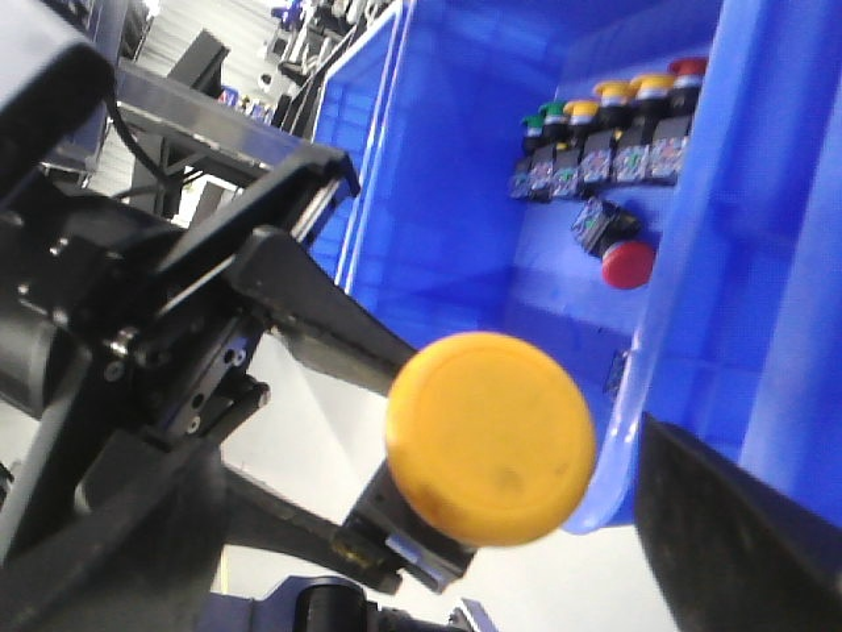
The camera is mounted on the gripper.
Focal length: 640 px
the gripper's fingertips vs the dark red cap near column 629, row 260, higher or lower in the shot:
lower
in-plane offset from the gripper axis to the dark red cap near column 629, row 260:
139 mm right, 54 mm down
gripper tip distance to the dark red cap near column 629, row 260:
345 mm
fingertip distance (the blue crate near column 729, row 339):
125 mm
